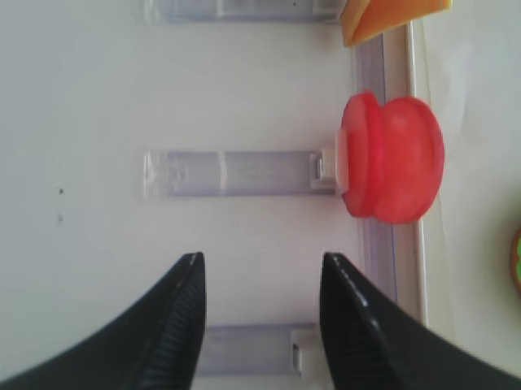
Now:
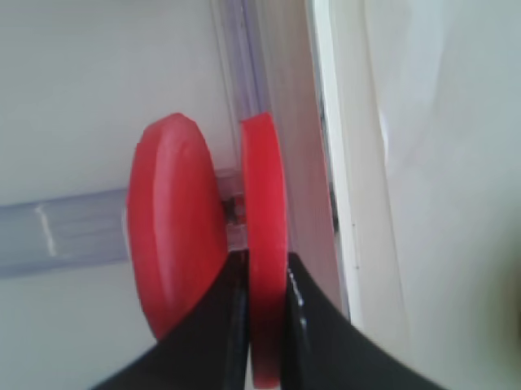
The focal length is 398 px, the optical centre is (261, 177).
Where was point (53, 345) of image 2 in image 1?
[222, 246]
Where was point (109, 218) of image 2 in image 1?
[276, 168]
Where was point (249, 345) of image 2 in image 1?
on the gripper
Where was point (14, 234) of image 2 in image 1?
[216, 170]
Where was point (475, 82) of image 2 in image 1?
[482, 121]
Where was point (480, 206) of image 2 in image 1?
[485, 187]
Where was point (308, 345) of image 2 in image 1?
on the gripper
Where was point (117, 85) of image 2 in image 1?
[295, 96]
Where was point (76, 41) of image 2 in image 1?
[277, 71]
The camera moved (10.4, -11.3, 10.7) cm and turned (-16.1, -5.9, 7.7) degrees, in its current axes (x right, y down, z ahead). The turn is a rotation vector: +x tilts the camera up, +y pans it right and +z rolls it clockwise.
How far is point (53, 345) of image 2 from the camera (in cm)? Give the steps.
Match in image 1: (222, 246)
Lens distortion: small
Corrected for the turn = (222, 246) rotated by (16.1, 5.9, -7.7) degrees = (265, 135)
Disparity in x = 265 - 53 = 212 px
Pixels from centre = 265 - 261 = 4 px
Depth = (focal length * move right - pixels from centre * move ahead) / disparity = (398 * 10.4 - 4 * 10.7) / 212 = (4139.2 - 42.8) / 212 = 4096.4 / 212 = 19.3 cm
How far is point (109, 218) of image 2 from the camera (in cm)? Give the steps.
Match in image 1: (276, 168)
Lens distortion: small
Corrected for the turn = (276, 168) rotated by (16.1, 5.9, -7.7) degrees = (310, 47)
Disparity in x = 310 - 109 = 201 px
Pixels from centre = 310 - 261 = 49 px
Depth = (focal length * move right - pixels from centre * move ahead) / disparity = (398 * 10.4 - 49 * 10.7) / 201 = (4139.2 - 524.3) / 201 = 3614.9 / 201 = 18.0 cm
